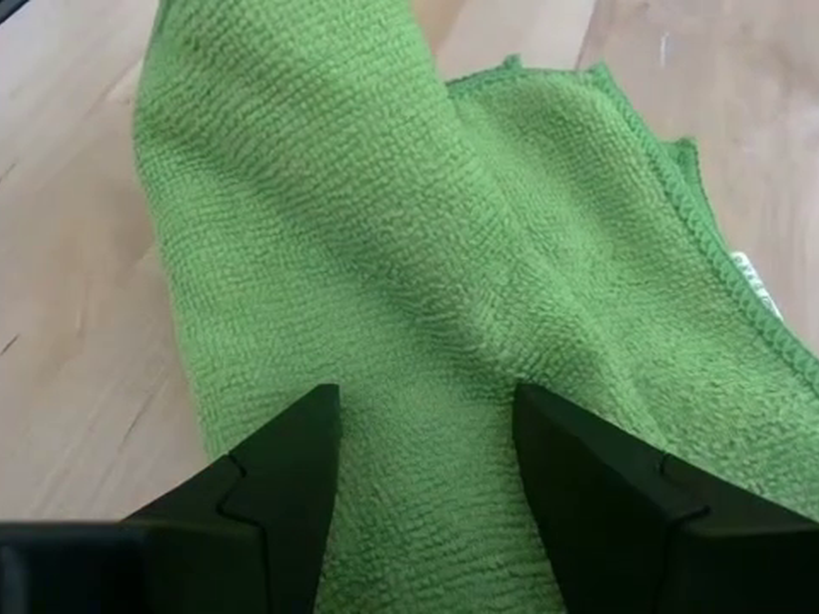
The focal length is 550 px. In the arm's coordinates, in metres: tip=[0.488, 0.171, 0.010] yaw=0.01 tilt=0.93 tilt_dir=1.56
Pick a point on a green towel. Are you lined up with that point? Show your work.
Green towel: pixel (422, 307)
Going straight down, the gripper lands at: (435, 407)
Gap right in the picture: about -0.003 m
Gap up in the picture: about 0.019 m
Picture right, in the arm's axes = (cos(yaw), sin(yaw)) = (cos(0.01), sin(0.01)) = (1.000, 0.010)
Picture up, in the arm's axes = (-sin(yaw), cos(yaw)) = (-0.010, 1.000)
Move = gap right * picture right + gap up * picture up = -0.003 * (1.000, 0.010) + 0.019 * (-0.010, 1.000) = (-0.003, 0.019) m
Goal = tip + move = (0.488, 0.171) + (-0.003, 0.019) = (0.485, 0.190) m
Distance to move = sqrt((-0.003)^2 + 0.019^2) = 0.019 m
Lined up (within 0.02 m)? 0.019 < 0.02, so yes
